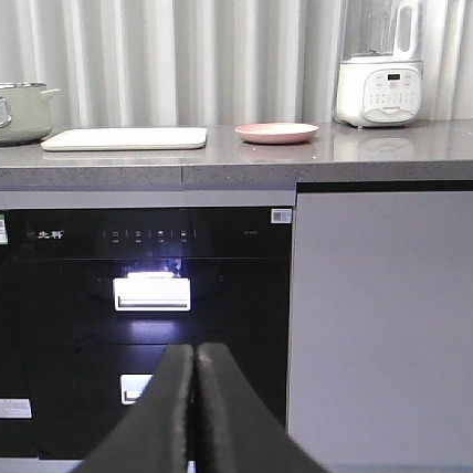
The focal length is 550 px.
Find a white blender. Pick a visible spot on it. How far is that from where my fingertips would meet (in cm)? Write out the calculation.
Where the fingertips would meet: at (196, 386), depth ~ 12.0 cm
White blender: at (379, 87), depth ~ 139.4 cm
Ahead = object depth - fingertip depth = 139.4 - 12.0 = 127.4 cm
Right of the fingertips ~ 46.3 cm
Down from the fingertips ~ -44.0 cm
Straight-line distance = sqrt(ahead**2 + right**2 + down**2) = sqrt(127.4**2 + 46.3**2 + (-44.0)**2) = 142.5 cm
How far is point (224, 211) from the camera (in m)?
1.058
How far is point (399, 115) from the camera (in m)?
1.417
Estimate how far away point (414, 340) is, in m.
1.178
